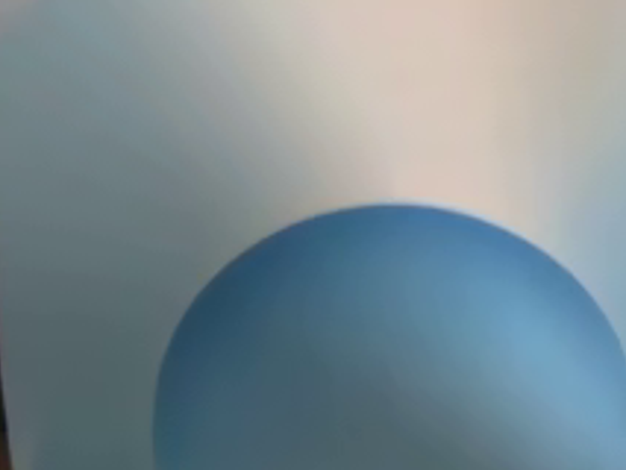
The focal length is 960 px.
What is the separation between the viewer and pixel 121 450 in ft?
0.28

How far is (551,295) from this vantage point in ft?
0.26

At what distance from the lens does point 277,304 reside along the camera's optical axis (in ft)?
0.26

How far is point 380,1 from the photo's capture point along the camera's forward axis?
0.248 feet

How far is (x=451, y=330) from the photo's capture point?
7.9cm

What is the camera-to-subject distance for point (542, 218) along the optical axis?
3.03 inches

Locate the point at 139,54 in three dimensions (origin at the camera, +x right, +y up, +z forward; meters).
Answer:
(-0.013, 0.014, 0.078)

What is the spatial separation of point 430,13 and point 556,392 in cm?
3.3

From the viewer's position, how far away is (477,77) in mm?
76

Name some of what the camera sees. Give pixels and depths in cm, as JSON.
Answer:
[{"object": "phone", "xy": [401, 351], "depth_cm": 8.0}]

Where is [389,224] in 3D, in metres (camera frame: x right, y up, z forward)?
(0.006, 0.001, 0.078)

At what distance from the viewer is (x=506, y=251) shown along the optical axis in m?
0.08

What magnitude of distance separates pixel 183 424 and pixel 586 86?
4.4 centimetres
